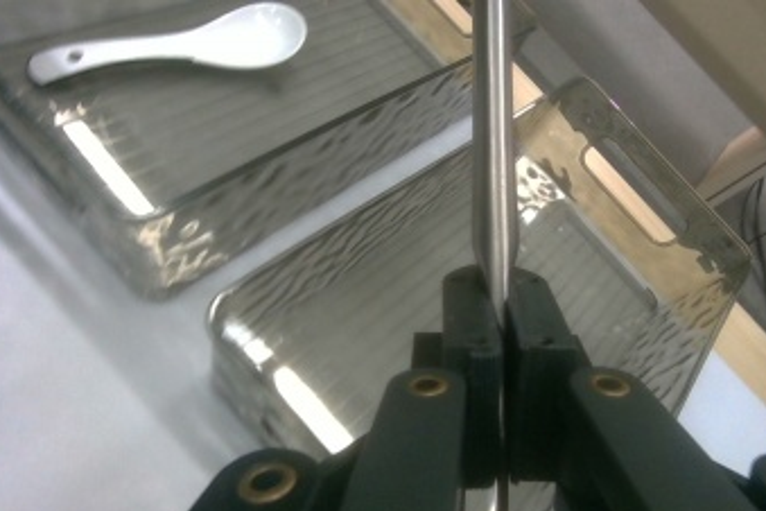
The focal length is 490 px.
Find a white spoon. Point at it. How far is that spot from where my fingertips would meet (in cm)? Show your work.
Where the fingertips would meet: at (485, 309), depth ≈ 11.2 cm
White spoon: at (251, 39), depth ≈ 27.3 cm
Forward = object depth − fingertip depth = 27.3 − 11.2 = 16.1 cm
Right of the fingertips ≈ -11.8 cm
Down from the fingertips ≈ -13.9 cm
Distance = √(forward² + right² + down²) = √(16.1² + (-11.8)² + (-13.9)²) = 24.3 cm
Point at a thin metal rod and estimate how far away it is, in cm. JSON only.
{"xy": [495, 186], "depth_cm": 9.6}
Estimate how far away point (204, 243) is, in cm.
19.5
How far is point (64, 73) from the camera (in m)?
0.227
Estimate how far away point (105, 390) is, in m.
0.192
